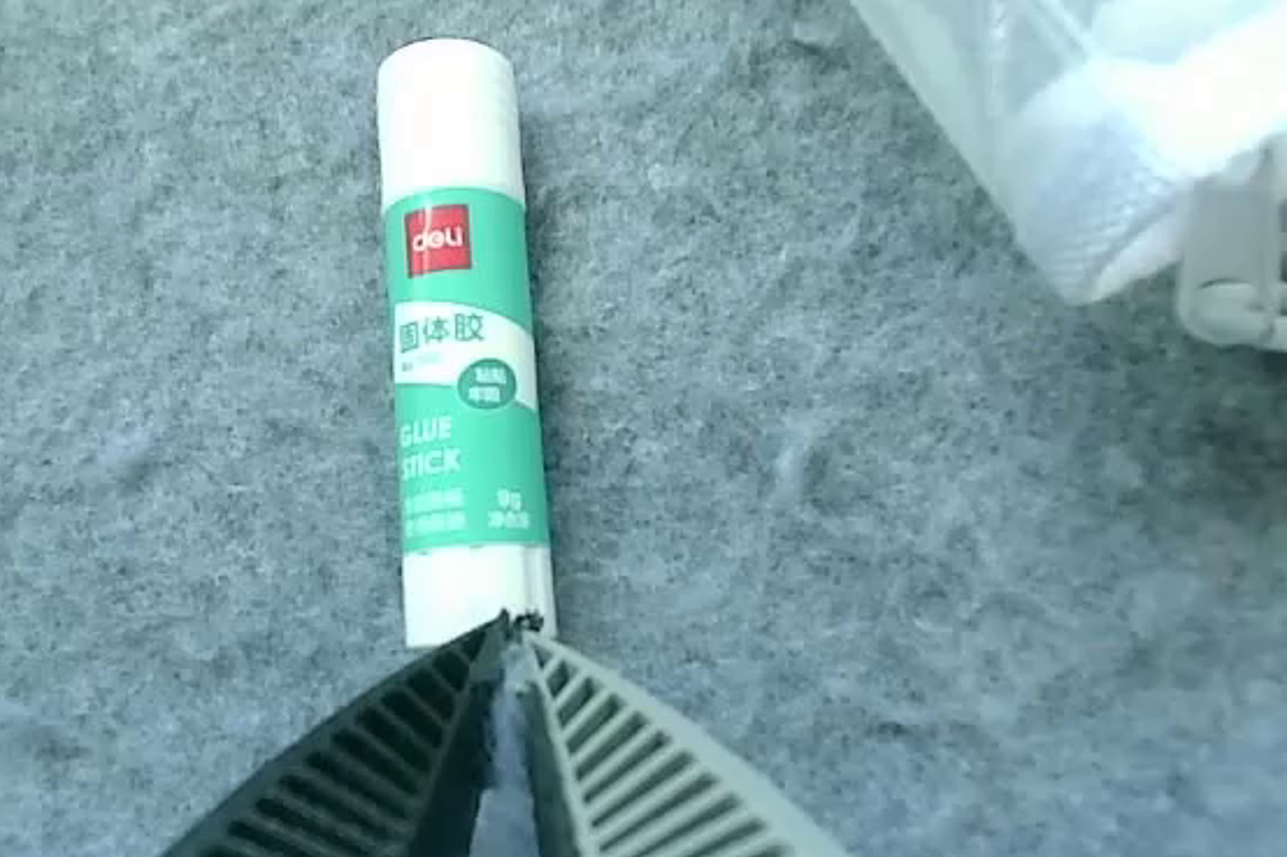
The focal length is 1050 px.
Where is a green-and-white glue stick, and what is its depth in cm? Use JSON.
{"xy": [475, 495], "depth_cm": 13.2}
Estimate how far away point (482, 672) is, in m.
0.119
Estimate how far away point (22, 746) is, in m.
0.165
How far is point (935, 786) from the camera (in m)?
0.130
